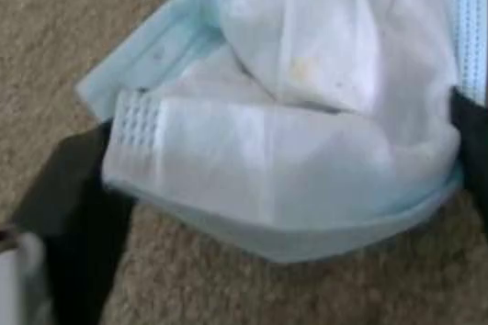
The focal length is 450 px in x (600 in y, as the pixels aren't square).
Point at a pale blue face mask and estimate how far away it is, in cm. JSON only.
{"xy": [195, 52], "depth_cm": 14.1}
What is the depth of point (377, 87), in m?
0.12
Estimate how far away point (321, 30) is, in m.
0.13
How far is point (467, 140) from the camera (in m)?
0.12
